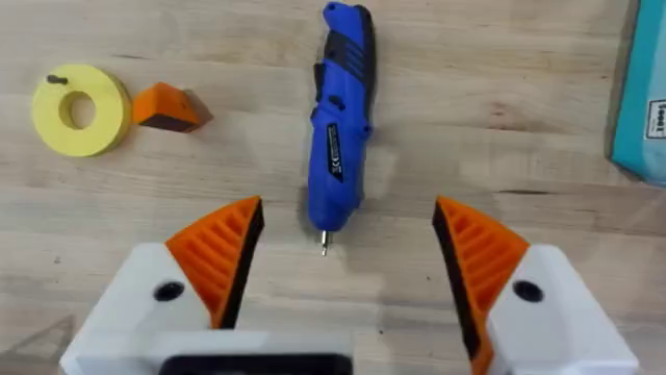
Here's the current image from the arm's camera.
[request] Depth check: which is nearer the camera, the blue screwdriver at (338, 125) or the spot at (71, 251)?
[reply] The blue screwdriver at (338, 125).
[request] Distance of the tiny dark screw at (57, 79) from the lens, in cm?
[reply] 35cm.
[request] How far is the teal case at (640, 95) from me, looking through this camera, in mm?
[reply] 337mm.
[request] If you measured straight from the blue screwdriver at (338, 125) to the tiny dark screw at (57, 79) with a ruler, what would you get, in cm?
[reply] 27cm.
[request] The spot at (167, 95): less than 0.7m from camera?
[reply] Yes.
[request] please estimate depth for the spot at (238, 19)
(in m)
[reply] 0.37m.
